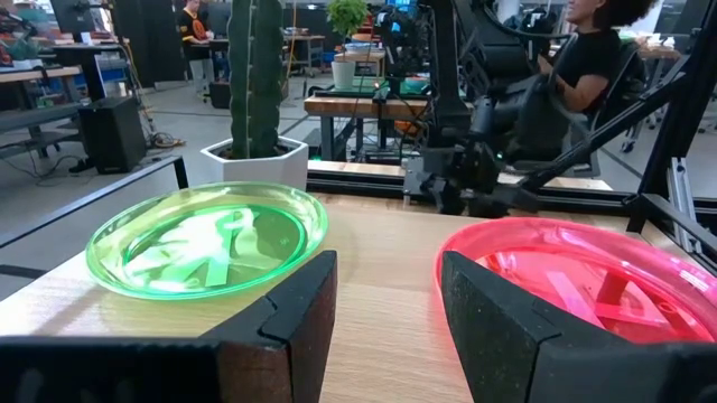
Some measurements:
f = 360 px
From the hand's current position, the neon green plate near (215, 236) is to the left.
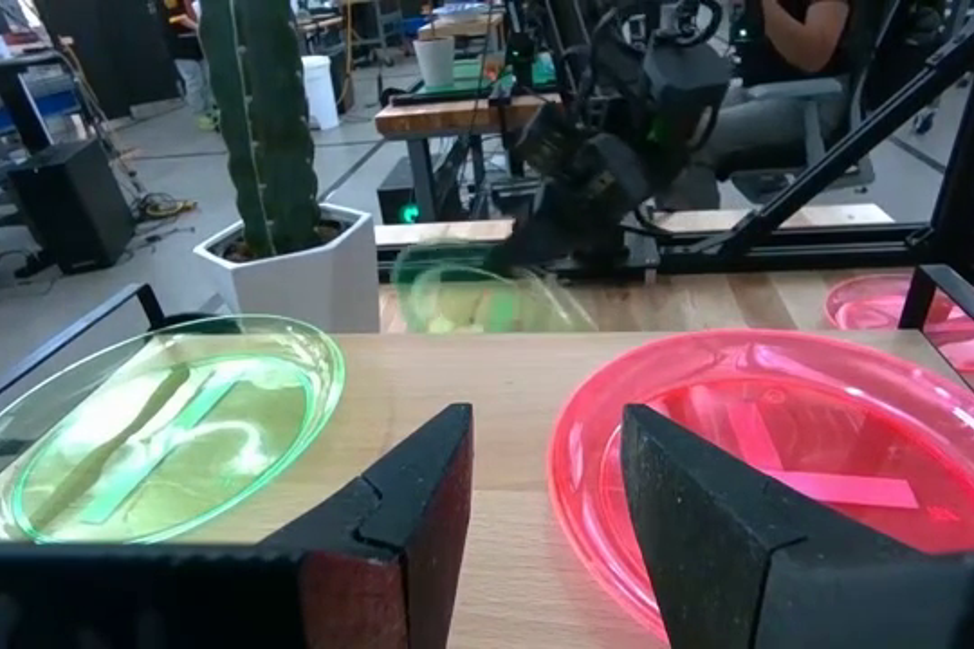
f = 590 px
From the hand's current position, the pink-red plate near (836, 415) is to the right.
